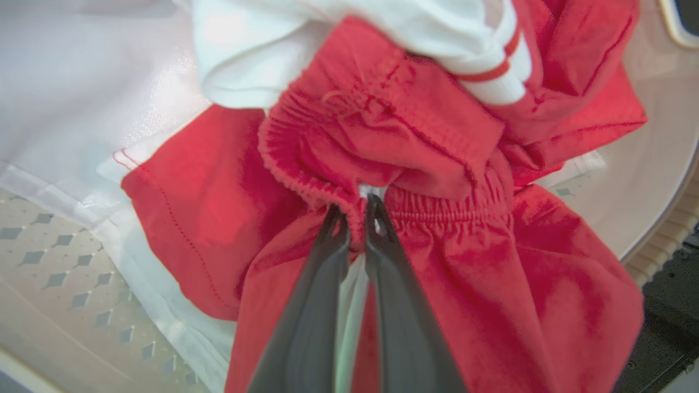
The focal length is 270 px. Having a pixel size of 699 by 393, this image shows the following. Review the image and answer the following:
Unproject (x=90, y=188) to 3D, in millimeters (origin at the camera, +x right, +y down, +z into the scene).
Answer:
(-127, 0, 125)

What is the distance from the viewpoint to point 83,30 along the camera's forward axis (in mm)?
98

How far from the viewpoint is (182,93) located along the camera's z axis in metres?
0.138

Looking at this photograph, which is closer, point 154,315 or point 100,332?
point 100,332

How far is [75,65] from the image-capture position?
10.2cm

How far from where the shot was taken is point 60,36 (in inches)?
3.65

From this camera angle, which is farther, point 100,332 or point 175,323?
point 175,323

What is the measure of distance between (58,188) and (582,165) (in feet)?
0.857

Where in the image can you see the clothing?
[463,284]

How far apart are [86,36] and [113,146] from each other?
0.050 m

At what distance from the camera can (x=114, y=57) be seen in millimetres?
113

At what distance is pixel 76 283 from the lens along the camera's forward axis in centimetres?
11.0

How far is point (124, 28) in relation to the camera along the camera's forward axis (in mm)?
108

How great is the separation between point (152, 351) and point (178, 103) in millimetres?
125

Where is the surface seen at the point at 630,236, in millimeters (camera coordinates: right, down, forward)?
(125, 22, 111)

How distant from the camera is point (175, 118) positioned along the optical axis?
13.8 centimetres

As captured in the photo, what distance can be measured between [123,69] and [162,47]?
2.1 centimetres
